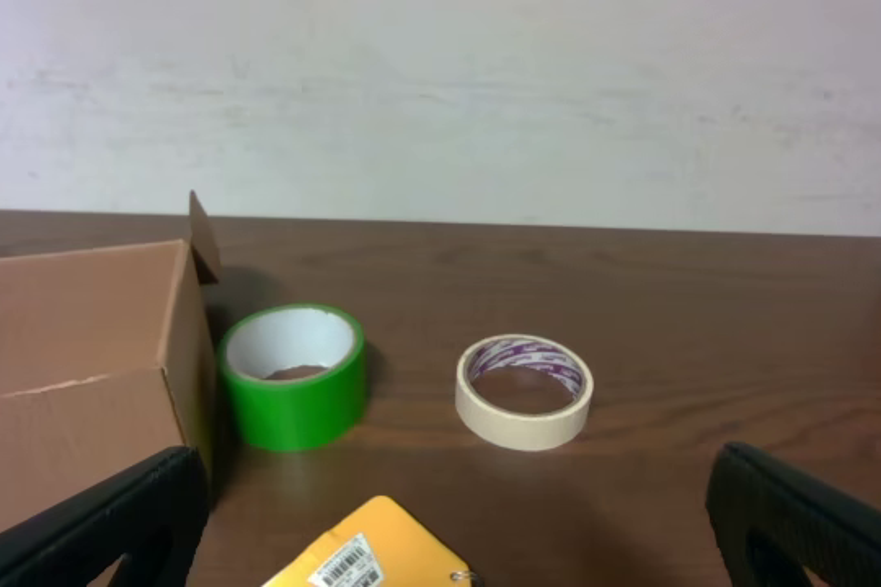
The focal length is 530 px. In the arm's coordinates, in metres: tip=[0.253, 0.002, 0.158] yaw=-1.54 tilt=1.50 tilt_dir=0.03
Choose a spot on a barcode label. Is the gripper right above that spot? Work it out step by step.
Barcode label: at (358, 563)
Going straight down, the gripper lands: below the image
Gap right in the image ≈ -0.041 m
Gap up in the image ≈ 0.084 m
Image right, in the arm's axes = (cos(yaw), sin(yaw)) = (cos(-1.54), sin(-1.54)) = (0.031, -1.000)
Image up, in the arm's axes = (-sin(yaw), cos(yaw)) = (1.000, 0.031)
Move = gap right × image right + gap up × image up = -0.041 × (0.031, -1.000) + 0.084 × (1.000, 0.031) = (0.083, 0.044) m
Target = tip + move = (0.253, 0.002) + (0.083, 0.044) = (0.336, 0.046) m
Length of the move = √(0.083² + 0.044²) = 0.094 m
Lined up (within 0.02 m)? 0.094 ≥ 0.02, so no
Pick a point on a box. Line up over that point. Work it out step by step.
Box: at (75, 359)
Going straight down, the gripper lands: below the image
Gap right in the image ≈ -0.249 m
Gap up in the image ≈ 0.215 m
Image right, in the arm's axes = (cos(yaw), sin(yaw)) = (cos(-1.54), sin(-1.54)) = (0.031, -1.000)
Image up, in the arm's axes = (-sin(yaw), cos(yaw)) = (1.000, 0.031)
Move = gap right × image right + gap up × image up = -0.249 × (0.031, -1.000) + 0.215 × (1.000, 0.031) = (0.207, 0.256) m
Target = tip + move = (0.253, 0.002) + (0.207, 0.256) = (0.460, 0.258) m
Length of the move = √(0.207² + 0.256²) = 0.329 m
Lined up to begin with (within 0.02 m)? 0.329 ≥ 0.02, so no
